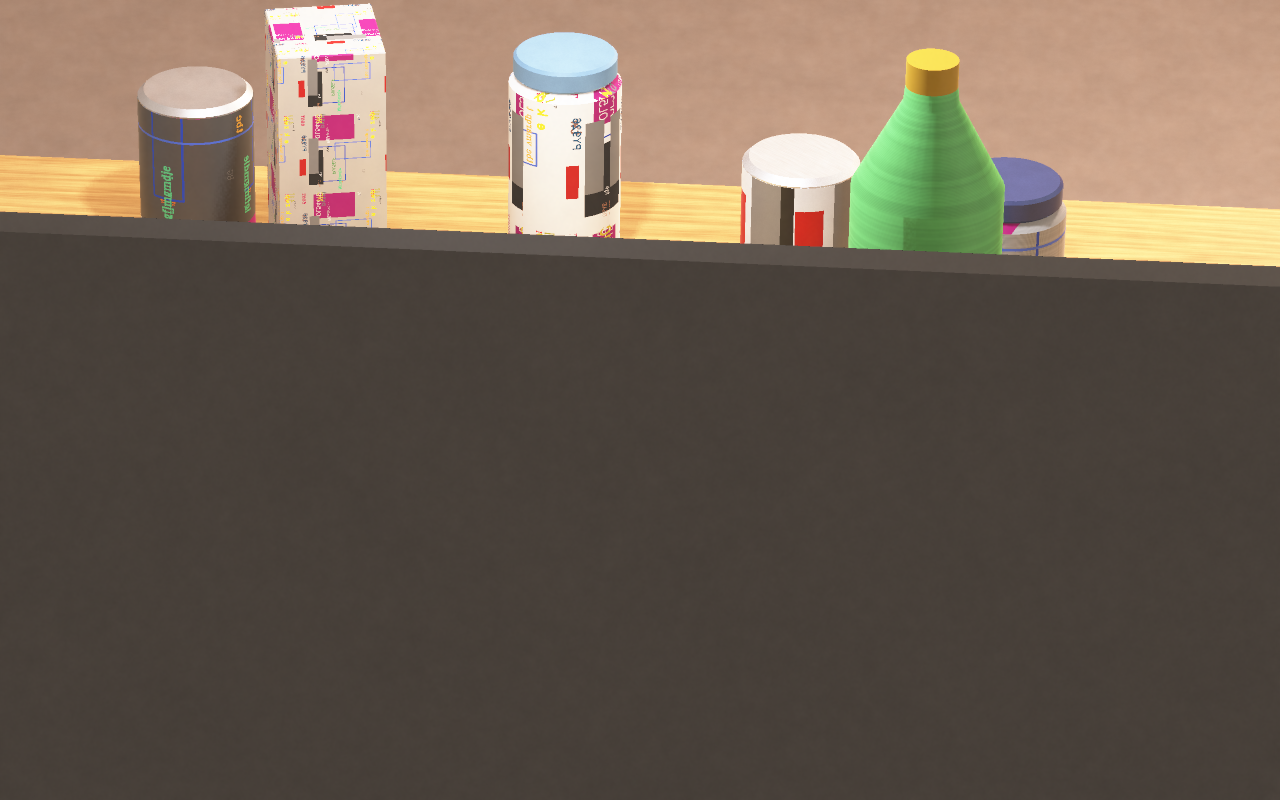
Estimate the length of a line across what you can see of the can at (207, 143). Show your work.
Real size ≈ 7.3 cm
Opposite edges: (139, 145), (253, 143)
Size in the image = sqrt((253 - 139)^2 + (145 - 143)^2) = 114 px
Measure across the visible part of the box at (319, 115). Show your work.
Real size ≈ 7.4 cm
Opposite edges: (267, 116), (385, 115)
Size in the image = sqrt((385 - 267)^2 + (116 - 115)^2) = 118 px
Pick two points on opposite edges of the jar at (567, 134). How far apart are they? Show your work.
Real size ≈ 7.1 cm
Opposite edges: (508, 133), (620, 135)
Size in the image = sqrt((620 - 508)^2 + (135 - 133)^2) = 112 px
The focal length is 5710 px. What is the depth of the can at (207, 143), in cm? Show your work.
Depth = focal length * real size / size in the image = 5710 * 7.3 / 114 = 365.6 cm
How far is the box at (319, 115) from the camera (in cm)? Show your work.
Depth = focal length * real size / size in the image = 5710 * 7.4 / 118 = 358.1 cm
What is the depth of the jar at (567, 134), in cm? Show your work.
Depth = focal length * real size / size in the image = 5710 * 7.1 / 112 = 362.0 cm
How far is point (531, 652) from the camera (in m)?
2.61
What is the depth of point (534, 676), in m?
2.61
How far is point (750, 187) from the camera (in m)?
3.56
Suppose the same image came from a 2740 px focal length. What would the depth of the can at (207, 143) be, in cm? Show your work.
Depth = focal length * real size / size in the image = 2740 * 7.3 / 114 = 175.5 cm
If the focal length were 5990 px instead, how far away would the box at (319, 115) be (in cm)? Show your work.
Depth = focal length * real size / size in the image = 5990 * 7.4 / 118 = 375.6 cm
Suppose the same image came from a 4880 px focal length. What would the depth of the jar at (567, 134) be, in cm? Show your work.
Depth = focal length * real size / size in the image = 4880 * 7.1 / 112 = 309.4 cm
